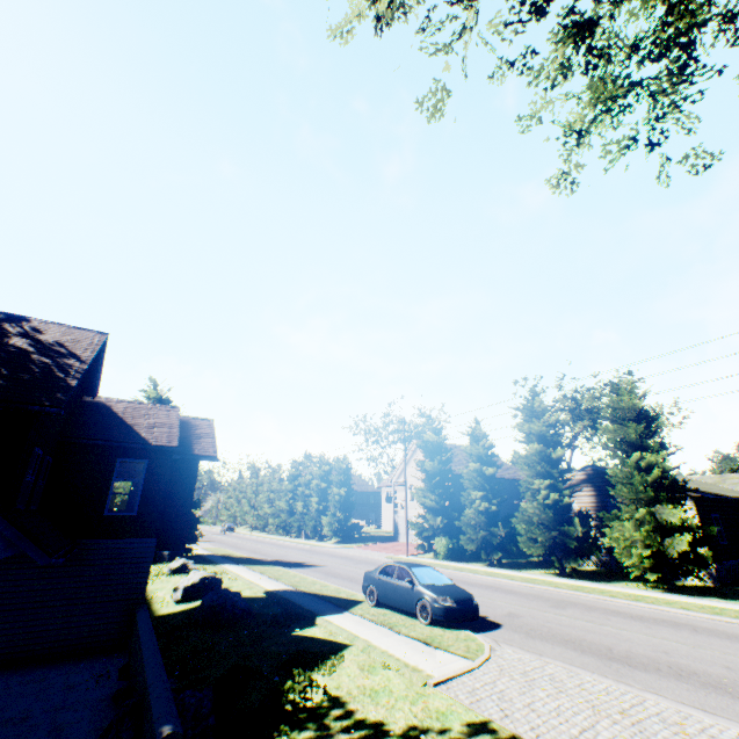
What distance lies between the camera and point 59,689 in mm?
9889

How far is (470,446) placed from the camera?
29.7 meters

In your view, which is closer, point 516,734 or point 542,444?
point 516,734

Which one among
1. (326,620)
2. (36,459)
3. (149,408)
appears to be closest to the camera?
(36,459)

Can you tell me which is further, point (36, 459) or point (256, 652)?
point (36, 459)

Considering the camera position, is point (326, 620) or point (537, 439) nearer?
point (326, 620)

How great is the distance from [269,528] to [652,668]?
67.4 meters

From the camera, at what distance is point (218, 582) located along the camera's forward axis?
18512 millimetres

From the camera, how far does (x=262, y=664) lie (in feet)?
30.1

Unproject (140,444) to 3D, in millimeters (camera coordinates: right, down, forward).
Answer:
(-8911, 2963, 14491)

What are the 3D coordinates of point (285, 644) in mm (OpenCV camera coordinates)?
(-2371, 7822, 10543)

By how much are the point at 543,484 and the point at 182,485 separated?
809 inches

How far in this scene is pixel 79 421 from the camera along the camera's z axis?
574 inches

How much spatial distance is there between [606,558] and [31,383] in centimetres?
3059

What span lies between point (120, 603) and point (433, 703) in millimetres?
11771

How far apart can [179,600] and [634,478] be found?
23390 millimetres

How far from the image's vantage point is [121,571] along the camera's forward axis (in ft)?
43.9

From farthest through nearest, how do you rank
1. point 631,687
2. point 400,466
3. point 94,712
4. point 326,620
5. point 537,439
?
point 400,466
point 537,439
point 326,620
point 94,712
point 631,687

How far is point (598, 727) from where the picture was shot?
627 cm

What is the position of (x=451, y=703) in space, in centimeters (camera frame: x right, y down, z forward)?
(159, 647, 717)

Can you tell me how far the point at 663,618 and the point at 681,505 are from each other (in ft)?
27.4

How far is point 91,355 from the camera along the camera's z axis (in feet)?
43.0

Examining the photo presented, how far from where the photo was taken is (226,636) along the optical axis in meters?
12.3
